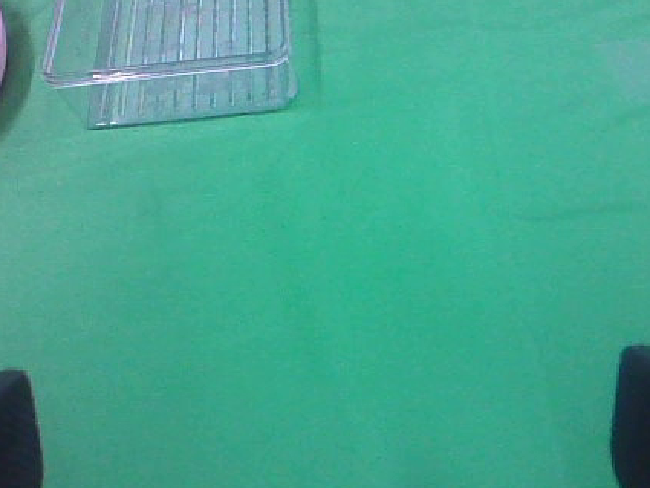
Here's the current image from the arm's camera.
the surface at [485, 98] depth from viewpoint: 17 inches
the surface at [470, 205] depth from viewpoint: 15 inches
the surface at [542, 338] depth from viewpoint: 14 inches
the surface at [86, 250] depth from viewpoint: 16 inches
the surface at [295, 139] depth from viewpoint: 17 inches
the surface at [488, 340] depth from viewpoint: 14 inches
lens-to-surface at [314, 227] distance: 15 inches
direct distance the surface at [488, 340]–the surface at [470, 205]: 3 inches
